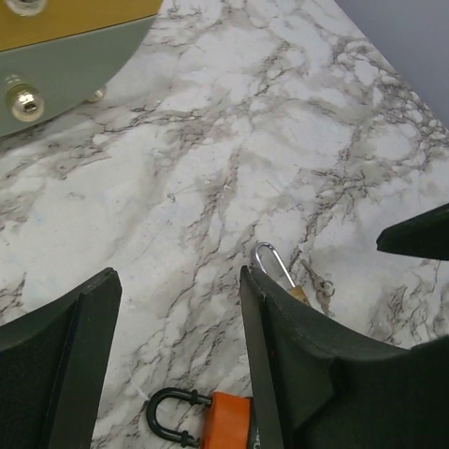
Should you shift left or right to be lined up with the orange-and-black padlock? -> Right
